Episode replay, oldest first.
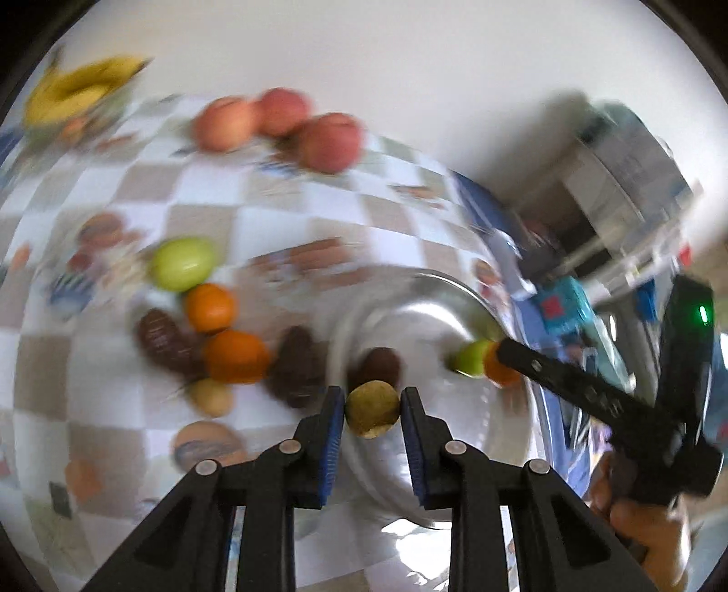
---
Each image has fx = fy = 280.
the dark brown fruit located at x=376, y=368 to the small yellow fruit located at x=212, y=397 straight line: 113 millimeters
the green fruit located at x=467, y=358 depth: 258 millimeters
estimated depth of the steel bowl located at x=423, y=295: 272 millimeters
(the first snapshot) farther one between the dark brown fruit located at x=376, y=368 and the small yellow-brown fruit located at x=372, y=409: The dark brown fruit
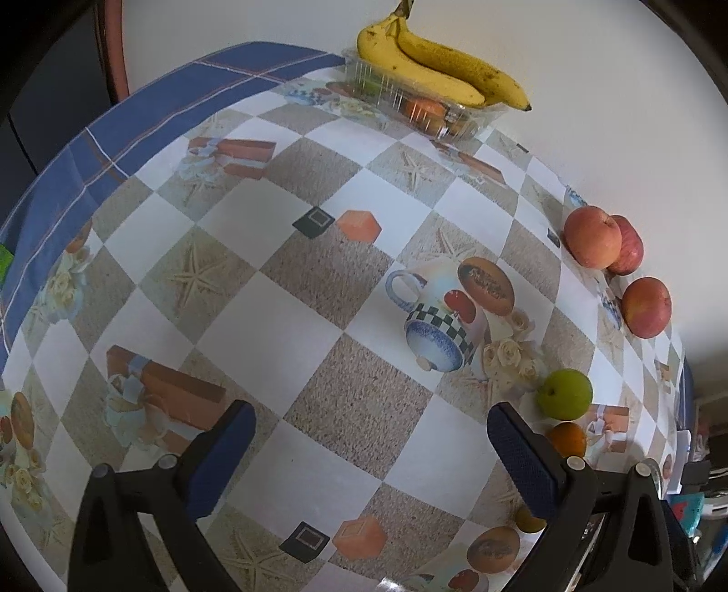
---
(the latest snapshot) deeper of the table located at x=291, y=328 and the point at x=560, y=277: The point at x=560, y=277
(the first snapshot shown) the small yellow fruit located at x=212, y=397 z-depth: 142 millimeters
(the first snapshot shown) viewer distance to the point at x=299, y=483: 65 millimeters
